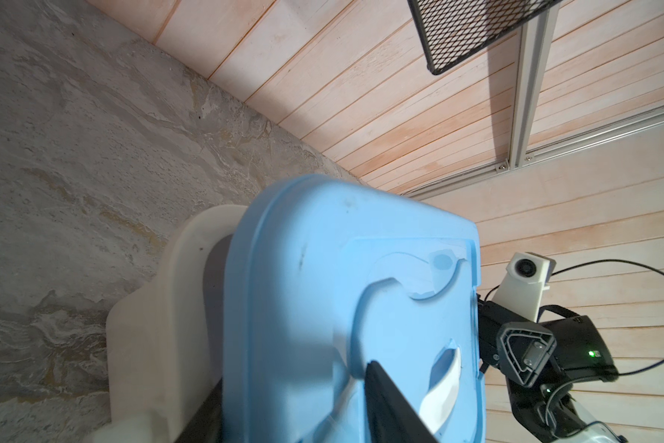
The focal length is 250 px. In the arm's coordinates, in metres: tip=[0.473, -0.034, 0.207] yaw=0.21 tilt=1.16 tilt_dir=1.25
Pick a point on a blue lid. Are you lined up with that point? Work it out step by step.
Blue lid: pixel (352, 282)
Spot straight below the gripper: (301, 378)
Error right in the picture ≈ 0.000 m
Error up in the picture ≈ 0.030 m
Picture right, in the arm's axes = (cos(yaw), sin(yaw)) = (cos(0.21), sin(0.21)) = (0.978, 0.208)
Picture up, in the arm's axes = (-sin(yaw), cos(yaw)) = (-0.208, 0.978)
Move = error right · picture right + error up · picture up = 0.000 · (0.978, 0.208) + 0.030 · (-0.208, 0.978) = (-0.006, 0.029) m
Target = tip + move = (0.473, -0.034) + (-0.006, 0.029) = (0.467, -0.005) m
Distance to move = √((-0.006)² + 0.029²) = 0.030 m
Lined up (within 0.02 m)? 0.030 ≥ 0.02, so no
